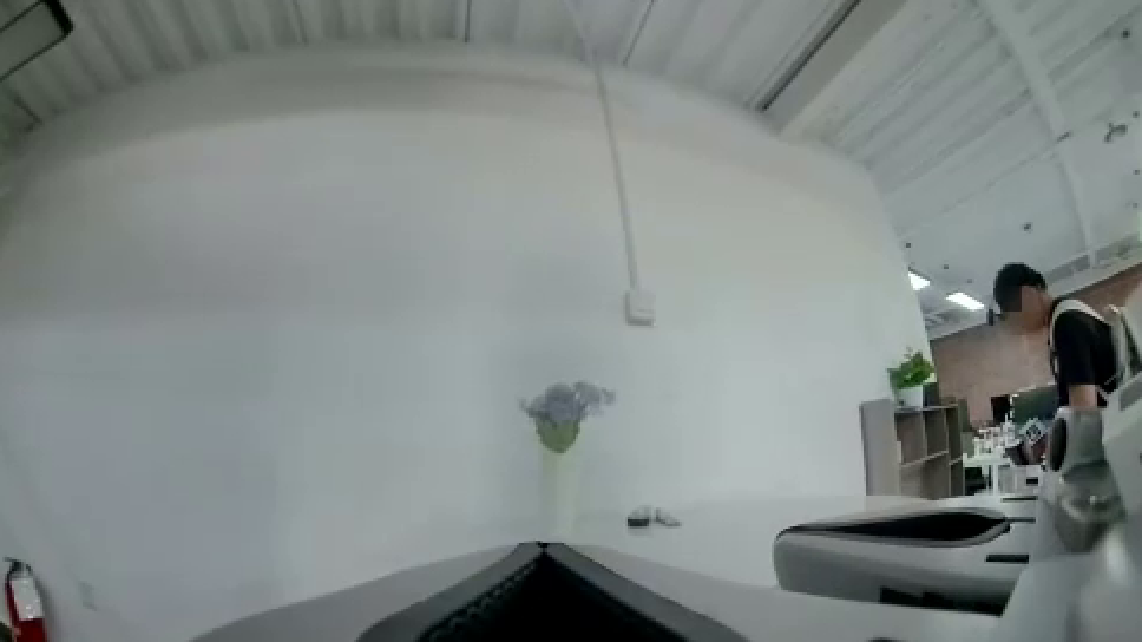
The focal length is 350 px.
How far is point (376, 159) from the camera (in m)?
1.006
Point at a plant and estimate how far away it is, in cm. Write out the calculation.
Location: (560, 407)
Edge pixels: (538, 432), (588, 382)
Size in the image = √((588 - 538)² + (432 - 382)²) = 71 px
Real size ≈ 14.0 cm
Distance from the camera = focal length · real size / size in the image = 350 · 14.0 / 71 = 69.0 cm
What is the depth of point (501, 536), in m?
0.822
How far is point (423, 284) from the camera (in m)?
0.940
